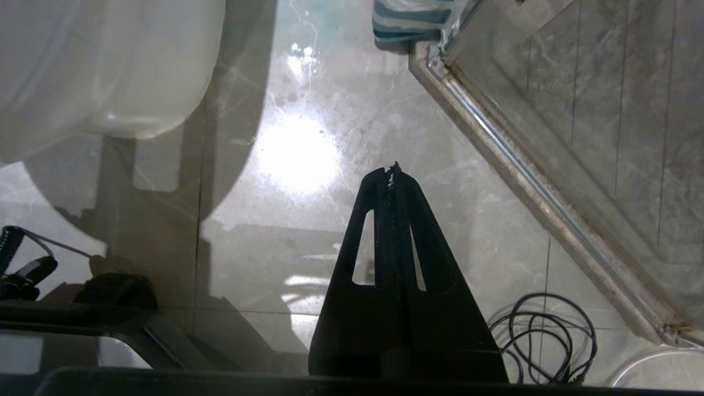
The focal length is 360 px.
Question: Out of the holder at pixel [413, 22] and the surface at [65, 71], which one is the farther away?
A) the holder at pixel [413, 22]
B) the surface at [65, 71]
Answer: A

Question: Which has the lower depth value, the surface at [75, 75] or the surface at [251, 139]?
A) the surface at [75, 75]
B) the surface at [251, 139]
Answer: A

Question: What's the depth to the surface at [509, 357]?
A) 12.1 inches
B) 6.5 inches
C) 3.5 inches
D) 22.6 inches
Answer: D

Question: From the camera, how far is the surface at [125, 22]?
A) 26.3 inches
B) 13.0 inches
Answer: B

Question: How far back from the lens is the surface at [328, 198]?
A) 22.9 inches
B) 43.1 inches
Answer: A

Question: does the surface at [179, 252] exceed 10 inches in distance from the camera
A) No
B) Yes
Answer: B

Question: If you stretched a string from the surface at [328, 198] straight to the holder at pixel [413, 22], how long would it be?
A) 1.5 inches
B) 3.0 inches
C) 11.4 inches
D) 5.8 inches
Answer: C

